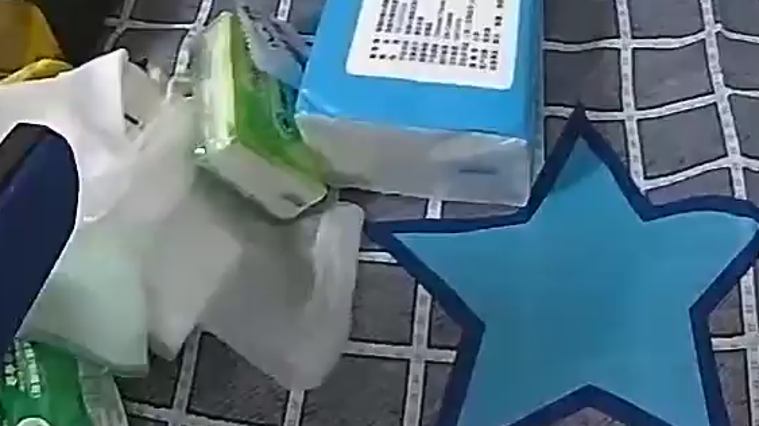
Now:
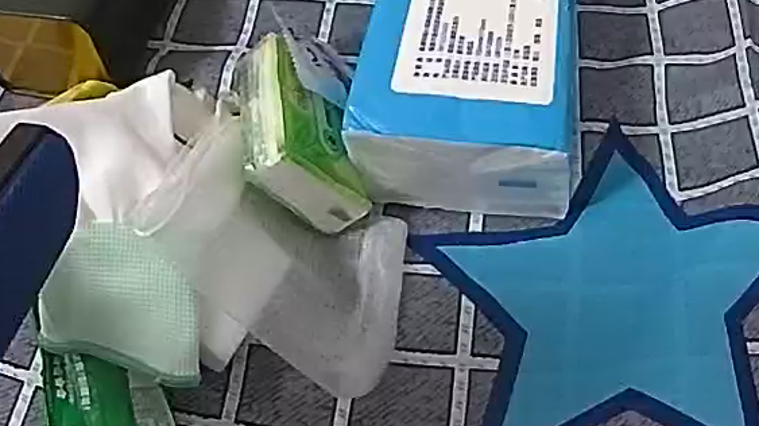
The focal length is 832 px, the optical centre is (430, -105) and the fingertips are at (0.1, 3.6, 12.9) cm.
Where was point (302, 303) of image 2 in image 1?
[254, 292]
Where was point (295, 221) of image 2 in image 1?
[248, 206]
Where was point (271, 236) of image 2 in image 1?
[223, 222]
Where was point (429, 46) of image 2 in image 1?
[386, 27]
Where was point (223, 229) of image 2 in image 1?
[173, 215]
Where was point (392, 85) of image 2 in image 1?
[348, 67]
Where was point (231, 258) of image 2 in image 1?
[182, 244]
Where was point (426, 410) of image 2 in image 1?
[381, 403]
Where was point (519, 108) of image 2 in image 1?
[478, 92]
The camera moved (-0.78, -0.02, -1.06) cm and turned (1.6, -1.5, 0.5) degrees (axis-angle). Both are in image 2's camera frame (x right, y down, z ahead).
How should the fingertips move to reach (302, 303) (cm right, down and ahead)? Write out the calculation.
Match in image 1: (254, 292)
Lens distortion: too large to triangulate
Depth ≈ 29.4 cm
Right of the camera ≈ -5.0 cm
Down from the camera ≈ 15.9 cm
From the fingertips = (right, down, depth) - fingertips = (-5.0, 15.9, 29.4) - (0.1, 3.6, 12.9) = (-5.1, 12.3, 16.5) cm
Between the fingers? no
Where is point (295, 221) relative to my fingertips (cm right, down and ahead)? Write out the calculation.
Match in image 1: (248, 206)
Lens distortion: too large to triangulate
Depth ≈ 31.0 cm
Right of the camera ≈ -5.3 cm
Down from the camera ≈ 13.0 cm
From the fingertips = (right, down, depth) - fingertips = (-5.3, 13.0, 31.0) - (0.1, 3.6, 12.9) = (-5.4, 9.4, 18.1) cm
Between the fingers? no
